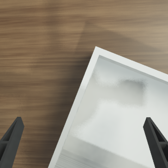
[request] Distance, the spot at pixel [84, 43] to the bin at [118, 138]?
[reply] 11.3 cm
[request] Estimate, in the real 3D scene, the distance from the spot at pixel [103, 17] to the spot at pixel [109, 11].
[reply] 0.9 cm
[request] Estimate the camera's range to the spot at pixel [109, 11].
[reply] 18.0 cm
